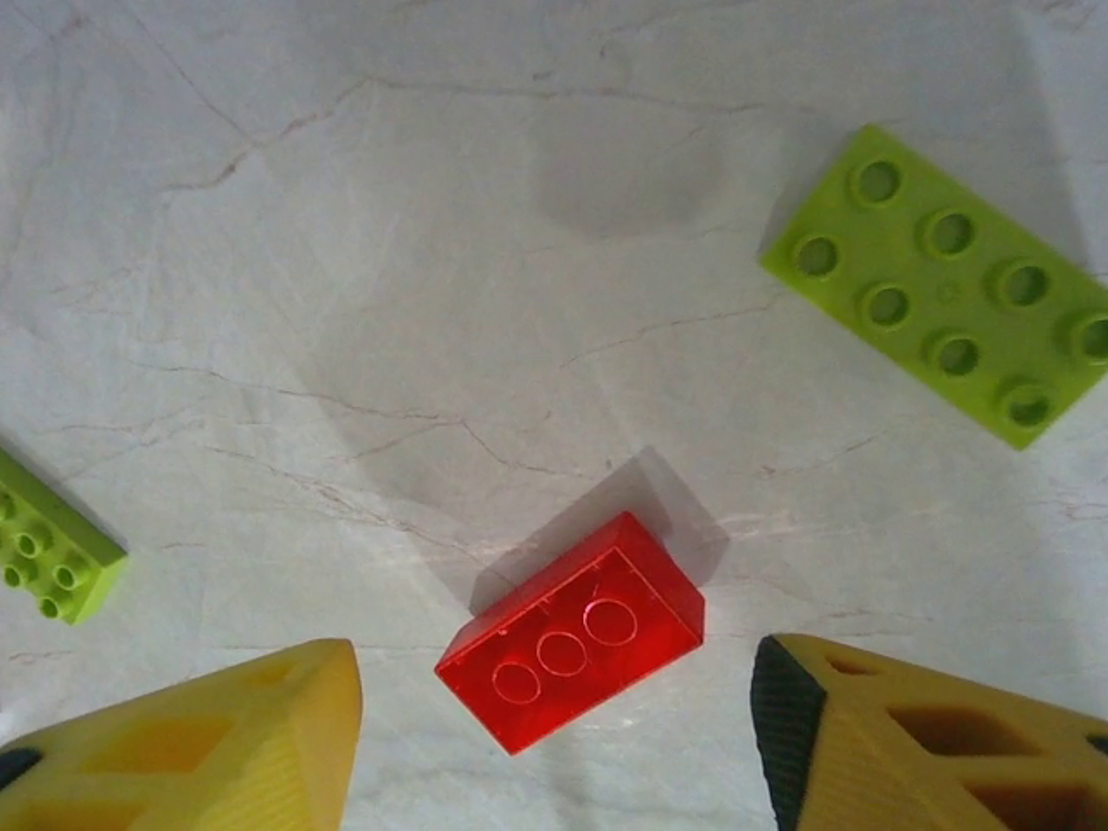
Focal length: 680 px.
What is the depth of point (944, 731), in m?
0.07
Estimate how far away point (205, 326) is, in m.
0.19
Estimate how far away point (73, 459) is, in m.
0.22
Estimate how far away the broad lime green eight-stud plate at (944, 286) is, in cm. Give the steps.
Physical size: about 6.3 cm
Edge pixels: (813, 189), (1089, 388)
Size in the image = sqrt((1089 - 813)^2 + (388 - 189)^2) = 340 px
Distance from the camera = focal length * physical size / size in the image = 680 * 6.3 / 340 = 12.6 cm
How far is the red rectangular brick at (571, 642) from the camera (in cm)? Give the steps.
Physical size: about 6.6 cm
Edge pixels: (473, 712), (677, 567)
Size in the image = sqrt((677 - 473)^2 + (712 - 567)^2) = 250 px
Distance from the camera = focal length * physical size / size in the image = 680 * 6.6 / 250 = 18.0 cm
